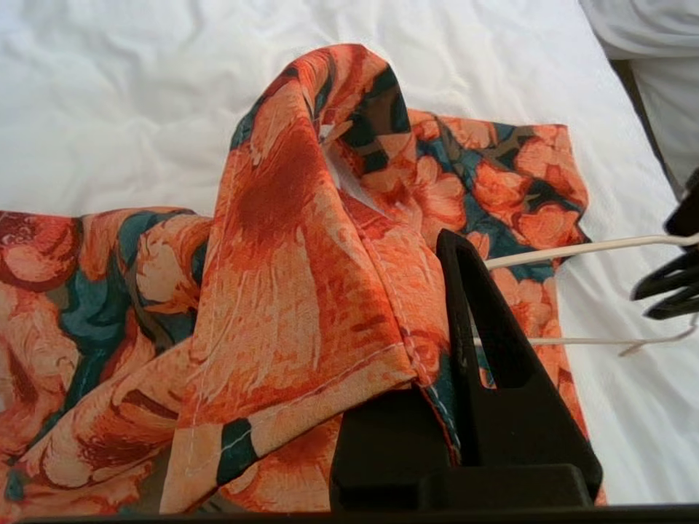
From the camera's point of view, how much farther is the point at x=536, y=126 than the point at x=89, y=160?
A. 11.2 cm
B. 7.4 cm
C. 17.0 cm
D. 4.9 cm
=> A
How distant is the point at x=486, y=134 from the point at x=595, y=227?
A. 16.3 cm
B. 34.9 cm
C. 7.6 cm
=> A
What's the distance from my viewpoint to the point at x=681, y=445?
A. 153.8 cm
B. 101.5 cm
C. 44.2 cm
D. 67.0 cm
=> C
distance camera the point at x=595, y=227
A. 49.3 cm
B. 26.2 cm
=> A
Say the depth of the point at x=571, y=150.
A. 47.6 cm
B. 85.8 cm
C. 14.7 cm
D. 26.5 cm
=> A
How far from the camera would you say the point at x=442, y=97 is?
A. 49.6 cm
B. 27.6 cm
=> A
